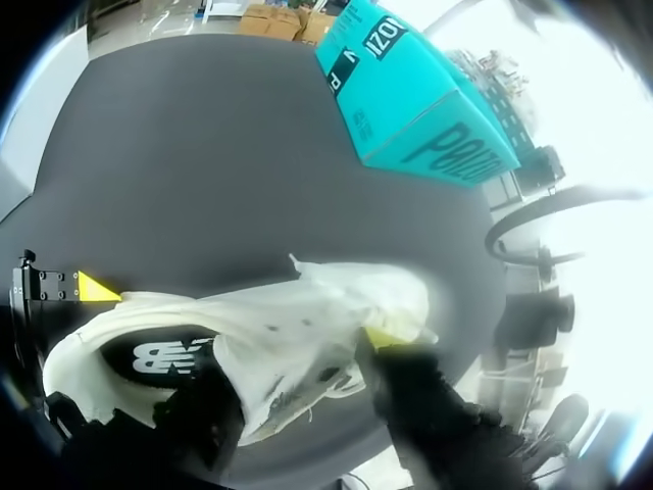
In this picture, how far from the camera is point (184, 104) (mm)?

168

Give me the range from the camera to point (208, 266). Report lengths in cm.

15.7

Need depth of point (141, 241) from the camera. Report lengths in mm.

134

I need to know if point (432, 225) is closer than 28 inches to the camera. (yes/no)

yes

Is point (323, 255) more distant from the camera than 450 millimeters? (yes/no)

no

